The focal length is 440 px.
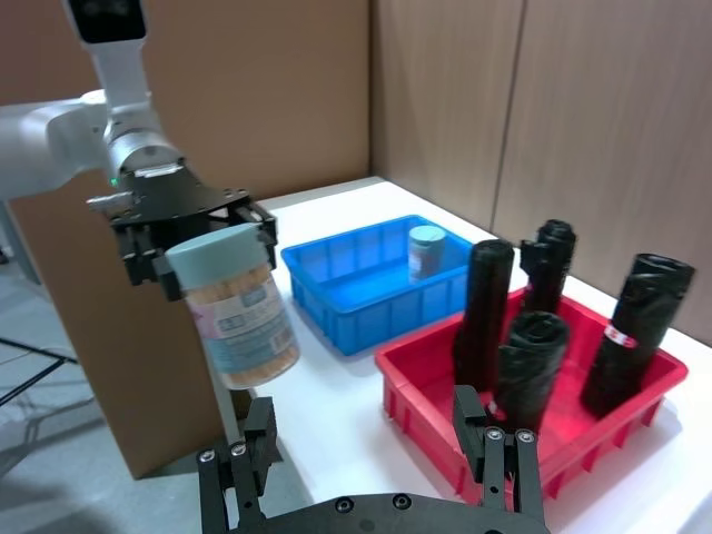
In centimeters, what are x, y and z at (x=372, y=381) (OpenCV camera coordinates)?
(2.0, 12.5, 48.2)

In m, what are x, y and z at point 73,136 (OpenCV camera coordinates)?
(-0.265, -0.125, 0.411)

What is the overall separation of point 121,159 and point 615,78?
557 mm

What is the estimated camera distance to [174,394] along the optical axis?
1.004m

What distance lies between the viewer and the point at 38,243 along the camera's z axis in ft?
2.357

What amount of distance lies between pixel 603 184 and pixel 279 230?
52.7 cm

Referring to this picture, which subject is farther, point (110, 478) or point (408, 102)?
point (110, 478)

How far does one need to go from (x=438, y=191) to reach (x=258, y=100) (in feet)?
1.309

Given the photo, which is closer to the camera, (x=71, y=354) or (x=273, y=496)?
(x=273, y=496)

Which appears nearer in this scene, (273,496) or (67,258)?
(67,258)

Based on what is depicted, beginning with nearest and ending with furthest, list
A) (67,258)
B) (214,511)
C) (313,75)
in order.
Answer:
(214,511) < (67,258) < (313,75)

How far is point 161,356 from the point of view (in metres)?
0.942

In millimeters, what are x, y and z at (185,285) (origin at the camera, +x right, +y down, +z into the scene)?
(-84, 9, 219)

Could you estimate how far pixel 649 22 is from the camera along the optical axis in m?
0.486

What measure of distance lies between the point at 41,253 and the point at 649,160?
91.0 cm

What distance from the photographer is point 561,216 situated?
0.651 m

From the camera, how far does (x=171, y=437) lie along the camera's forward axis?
1.061 meters

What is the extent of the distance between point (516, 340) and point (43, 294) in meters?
2.064

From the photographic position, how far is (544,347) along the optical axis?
28.4 centimetres

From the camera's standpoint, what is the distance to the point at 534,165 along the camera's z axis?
2.191 feet

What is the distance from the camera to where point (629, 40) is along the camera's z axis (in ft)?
1.664

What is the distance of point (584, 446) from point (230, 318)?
11.03 inches

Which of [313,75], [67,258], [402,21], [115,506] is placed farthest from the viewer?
[115,506]
